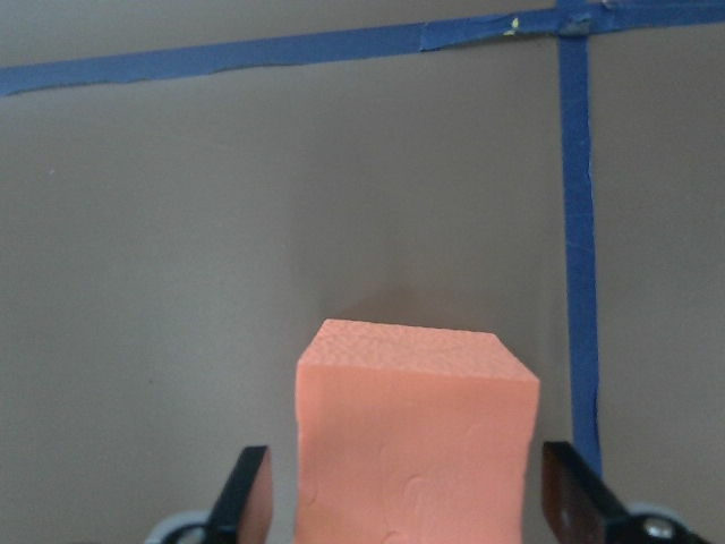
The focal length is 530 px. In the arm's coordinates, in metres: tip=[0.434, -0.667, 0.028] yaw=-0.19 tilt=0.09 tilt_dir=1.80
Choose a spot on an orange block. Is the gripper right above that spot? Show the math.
Orange block: pixel (416, 416)
Going straight down, the gripper lands at: (404, 463)
Error right in the picture ≈ 0.003 m
Error up in the picture ≈ 0.024 m
Picture right, in the arm's axes = (cos(yaw), sin(yaw)) = (cos(-0.19), sin(-0.19)) = (0.982, -0.189)
Picture up, in the arm's axes = (-sin(yaw), cos(yaw)) = (0.189, 0.982)
Move = error right × picture right + error up × picture up = 0.003 × (0.982, -0.189) + 0.024 × (0.189, 0.982) = (0.007, 0.023) m
New position = tip + move = (0.434, -0.667) + (0.007, 0.023) = (0.441, -0.644) m
Distance to move = √(0.007² + 0.023²) = 0.024 m
Lined up (within 0.02 m)? 0.024 ≥ 0.02, so no
